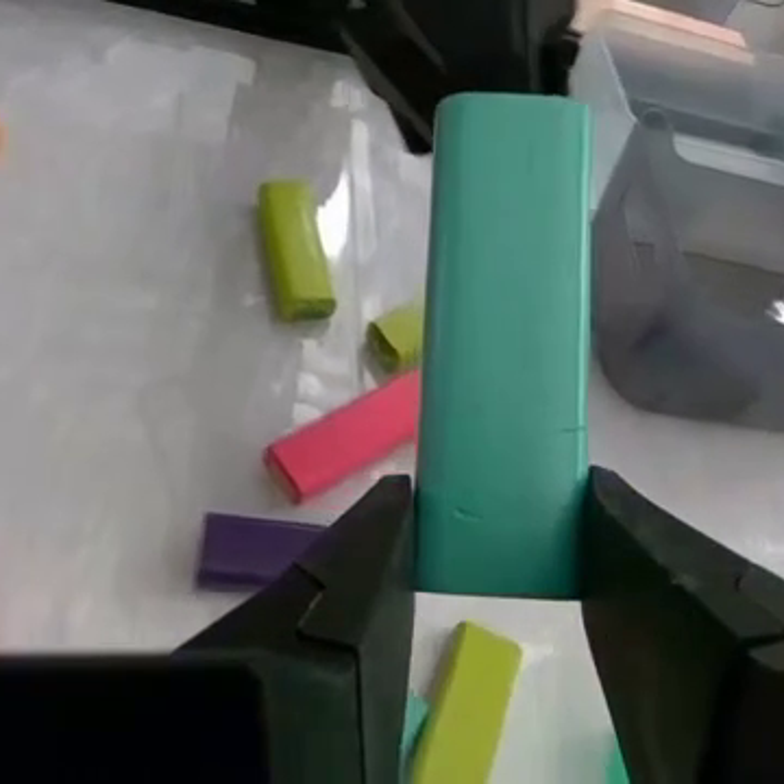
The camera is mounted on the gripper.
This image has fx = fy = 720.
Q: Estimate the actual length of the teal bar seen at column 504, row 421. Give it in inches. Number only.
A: 3.0
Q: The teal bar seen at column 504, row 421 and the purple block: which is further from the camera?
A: purple block
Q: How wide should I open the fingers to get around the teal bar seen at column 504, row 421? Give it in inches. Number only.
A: 0.9
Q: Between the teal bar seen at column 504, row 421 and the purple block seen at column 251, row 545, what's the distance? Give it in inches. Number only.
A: 6.6
